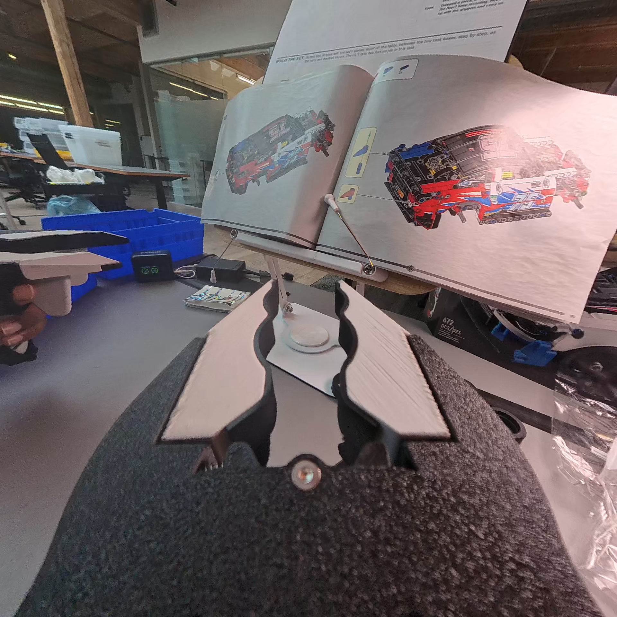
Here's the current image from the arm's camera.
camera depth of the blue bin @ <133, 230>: 56.8 centimetres
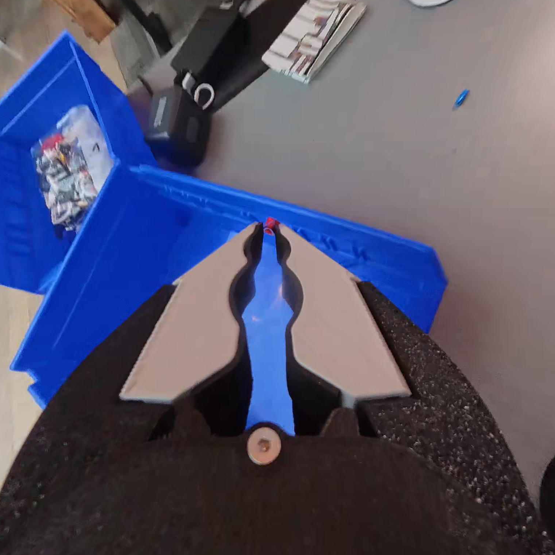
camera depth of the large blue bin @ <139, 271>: 32.9 centimetres
